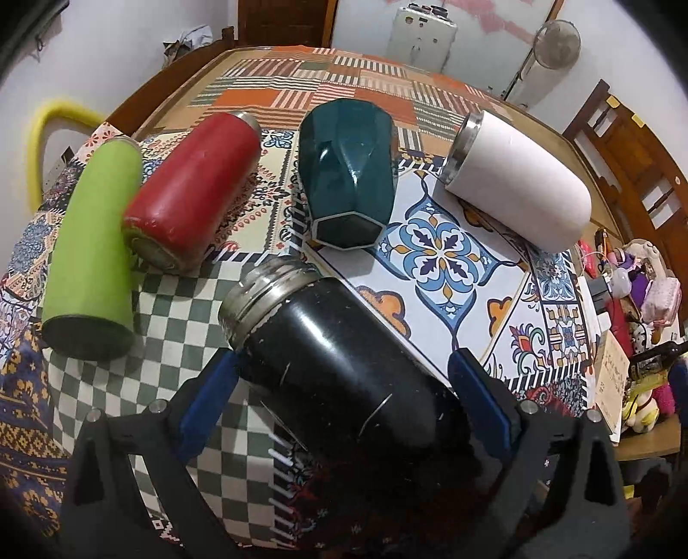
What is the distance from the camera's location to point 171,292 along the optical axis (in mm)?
146

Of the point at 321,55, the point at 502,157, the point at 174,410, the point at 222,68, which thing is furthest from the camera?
the point at 321,55

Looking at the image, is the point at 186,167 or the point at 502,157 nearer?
the point at 186,167

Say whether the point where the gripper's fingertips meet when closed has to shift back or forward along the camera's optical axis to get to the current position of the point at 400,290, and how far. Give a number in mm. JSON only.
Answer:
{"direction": "forward", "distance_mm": 40}

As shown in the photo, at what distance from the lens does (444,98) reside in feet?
2.473

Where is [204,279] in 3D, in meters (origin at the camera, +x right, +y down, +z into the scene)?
(-0.090, 0.001, 0.155)

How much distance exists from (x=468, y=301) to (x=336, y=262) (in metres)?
0.098

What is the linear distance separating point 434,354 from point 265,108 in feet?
2.225

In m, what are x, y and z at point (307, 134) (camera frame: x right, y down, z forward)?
(-0.024, -0.096, 0.157)

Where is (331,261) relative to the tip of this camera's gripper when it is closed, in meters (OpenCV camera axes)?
(-0.008, -0.045, 0.043)

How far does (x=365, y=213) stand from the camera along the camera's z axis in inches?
5.36

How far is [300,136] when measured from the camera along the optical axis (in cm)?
16.5

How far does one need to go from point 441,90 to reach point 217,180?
1.047 meters

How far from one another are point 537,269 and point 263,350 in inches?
9.56

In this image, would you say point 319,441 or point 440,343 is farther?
point 440,343

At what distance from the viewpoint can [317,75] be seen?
2.245 feet

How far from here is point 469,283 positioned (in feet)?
0.597

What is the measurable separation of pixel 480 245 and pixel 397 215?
7.6 cm

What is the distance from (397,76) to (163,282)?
1050 mm

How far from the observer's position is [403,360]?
0.099 meters

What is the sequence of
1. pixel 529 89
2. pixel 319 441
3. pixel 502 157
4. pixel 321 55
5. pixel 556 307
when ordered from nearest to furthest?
pixel 319 441 → pixel 502 157 → pixel 556 307 → pixel 321 55 → pixel 529 89

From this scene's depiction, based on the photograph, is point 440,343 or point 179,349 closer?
point 179,349

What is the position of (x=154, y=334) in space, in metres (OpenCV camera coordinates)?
(-0.119, 0.036, 0.132)

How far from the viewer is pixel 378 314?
0.161m

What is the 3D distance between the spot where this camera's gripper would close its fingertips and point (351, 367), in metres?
0.040

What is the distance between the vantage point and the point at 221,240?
170mm

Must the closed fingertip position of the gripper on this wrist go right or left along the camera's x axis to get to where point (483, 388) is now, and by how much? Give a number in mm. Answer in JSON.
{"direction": "right", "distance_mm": 50}
